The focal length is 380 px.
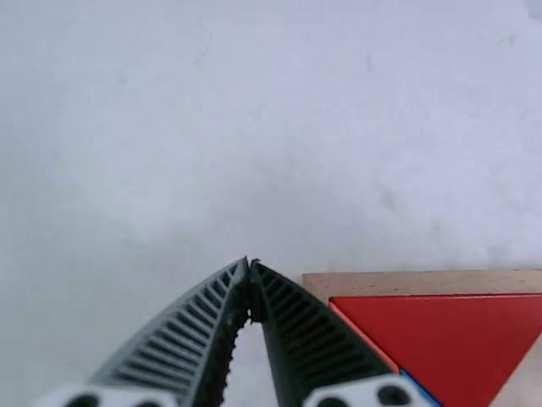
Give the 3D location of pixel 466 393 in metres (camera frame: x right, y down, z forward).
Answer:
(0.074, 0.071, 0.146)

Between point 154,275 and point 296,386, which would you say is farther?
point 154,275

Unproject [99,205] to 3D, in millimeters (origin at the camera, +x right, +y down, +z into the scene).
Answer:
(-74, 0, 165)

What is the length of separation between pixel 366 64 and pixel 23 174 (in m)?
0.17

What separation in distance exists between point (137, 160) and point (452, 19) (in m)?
0.17

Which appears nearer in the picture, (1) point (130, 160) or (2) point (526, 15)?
(1) point (130, 160)

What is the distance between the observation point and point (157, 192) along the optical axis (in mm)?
168

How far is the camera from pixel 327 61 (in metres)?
0.19

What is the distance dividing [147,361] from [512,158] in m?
0.18

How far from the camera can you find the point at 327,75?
0.19 meters

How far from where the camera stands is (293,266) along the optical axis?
6.33 inches

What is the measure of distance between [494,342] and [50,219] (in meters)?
0.19

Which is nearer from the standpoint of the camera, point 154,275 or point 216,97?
point 154,275

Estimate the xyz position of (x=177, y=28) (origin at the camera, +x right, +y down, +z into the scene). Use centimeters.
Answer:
(-4.7, -8.9, 19.2)

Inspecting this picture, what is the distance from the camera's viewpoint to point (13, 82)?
18.1 cm

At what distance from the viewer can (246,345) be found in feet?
0.50

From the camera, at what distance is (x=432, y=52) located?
192 mm

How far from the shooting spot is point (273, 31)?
0.19 meters

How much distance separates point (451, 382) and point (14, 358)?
169 mm

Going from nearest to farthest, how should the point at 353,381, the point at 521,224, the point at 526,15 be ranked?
the point at 353,381 < the point at 521,224 < the point at 526,15

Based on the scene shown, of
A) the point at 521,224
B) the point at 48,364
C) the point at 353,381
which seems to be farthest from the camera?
the point at 521,224

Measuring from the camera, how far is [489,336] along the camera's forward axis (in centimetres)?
15.3
